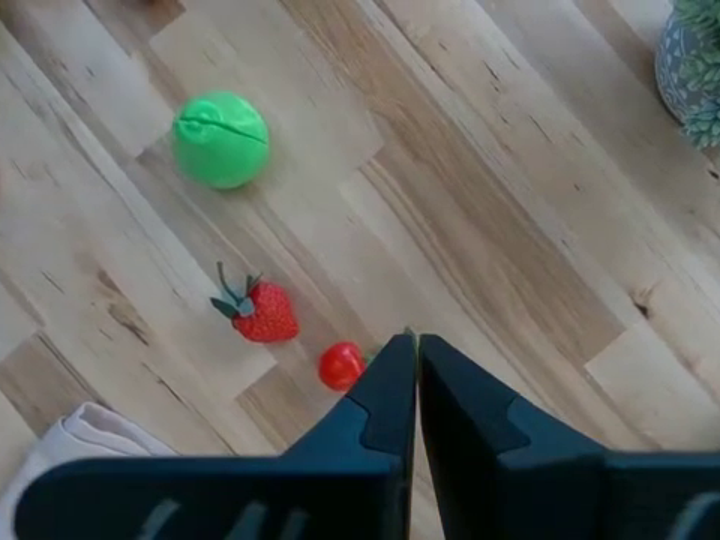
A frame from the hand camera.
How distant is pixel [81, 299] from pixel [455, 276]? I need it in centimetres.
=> about 21.4 centimeters
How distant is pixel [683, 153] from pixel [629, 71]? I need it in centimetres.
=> about 5.7 centimeters
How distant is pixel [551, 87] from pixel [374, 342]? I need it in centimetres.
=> about 18.0 centimeters
